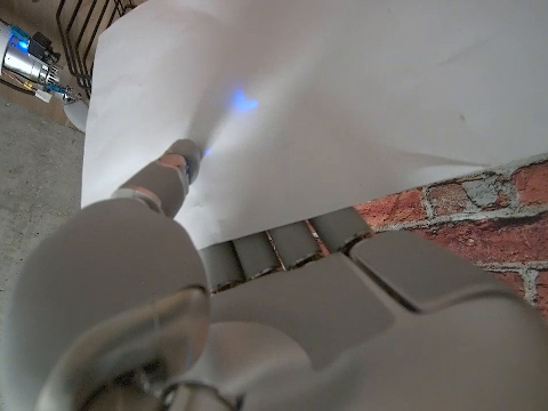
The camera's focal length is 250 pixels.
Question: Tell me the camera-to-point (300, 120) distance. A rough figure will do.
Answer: 12 cm.

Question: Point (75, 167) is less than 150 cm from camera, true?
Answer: Yes.

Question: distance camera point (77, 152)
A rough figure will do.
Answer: 77 cm.

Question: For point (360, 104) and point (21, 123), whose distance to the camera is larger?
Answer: Point (21, 123).

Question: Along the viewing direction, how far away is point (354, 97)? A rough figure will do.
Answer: 12 cm.

